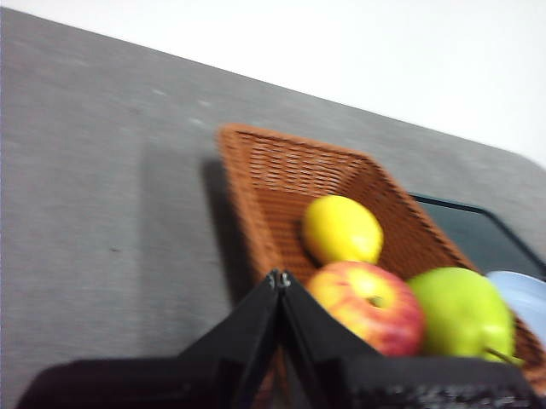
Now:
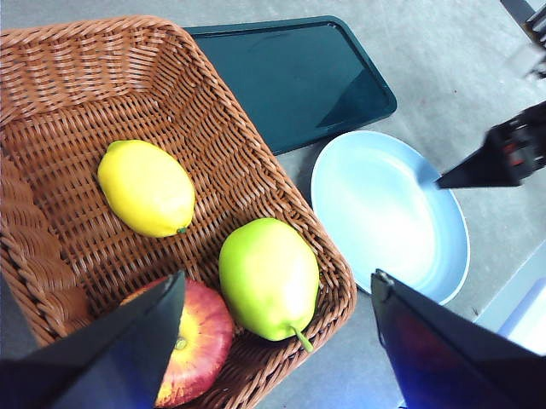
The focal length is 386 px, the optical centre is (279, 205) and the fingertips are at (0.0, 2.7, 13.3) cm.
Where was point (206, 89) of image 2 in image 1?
[394, 198]
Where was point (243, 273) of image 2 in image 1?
[433, 290]
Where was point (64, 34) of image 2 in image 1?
[298, 141]
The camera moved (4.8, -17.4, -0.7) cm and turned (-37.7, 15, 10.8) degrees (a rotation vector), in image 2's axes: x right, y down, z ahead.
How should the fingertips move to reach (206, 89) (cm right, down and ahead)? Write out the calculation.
In image 1: (394, 198)
Lens distortion: small
With the camera's turn undone = (394, 198) rotated by (37.7, -15, -10.8) degrees = (271, -116)
Shift in y = -116 - 89 = -205 px
Pixels from centre = -116 - 205 = -321 px
Depth = (focal length × move down - pixels from centre × move ahead) / shift = (386 × (-17.4) - (-321) × (-0.7)) / (-205) = (-6716.4 - 224.7) / (-205) = -6941.1 / (-205) = 33.9 cm
Right of the camera = (x - centre x) × depth / focal length = (206 - 279) × 33.9 / 386 = -6.4 cm
Down from the camera = (y - centre y) × depth / focal length = (89 - 205) × 33.9 / 386 = -10.2 cm
Offset = (right, down, depth) - fingertips = (-6.4, -10.2, 33.9) - (0.0, 2.7, 13.3) = (-6.4, -12.9, 20.6) cm
Would the fingertips close on that exact spot? no
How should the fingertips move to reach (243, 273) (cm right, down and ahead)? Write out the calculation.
In image 1: (433, 290)
Lens distortion: small
With the camera's turn undone = (433, 290) rotated by (37.7, -15, -10.8) degrees = (319, 3)
Shift in y = 3 - 273 = -270 px
Pixels from centre = 3 - 205 = -202 px
Depth = (focal length × move down - pixels from centre × move ahead) / shift = (386 × (-17.4) - (-202) × (-0.7)) / (-270) = (-6716.4 - 141.4) / (-270) = -6857.8 / (-270) = 25.4 cm
Right of the camera = (x - centre x) × depth / focal length = (243 - 279) × 25.4 / 386 = -2.4 cm
Down from the camera = (y - centre y) × depth / focal length = (273 - 205) × 25.4 / 386 = 4.5 cm
Offset = (right, down, depth) - fingertips = (-2.4, 4.5, 25.4) - (0.0, 2.7, 13.3) = (-2.4, 1.8, 12.1) cm
Would the fingertips close on that exact spot? no
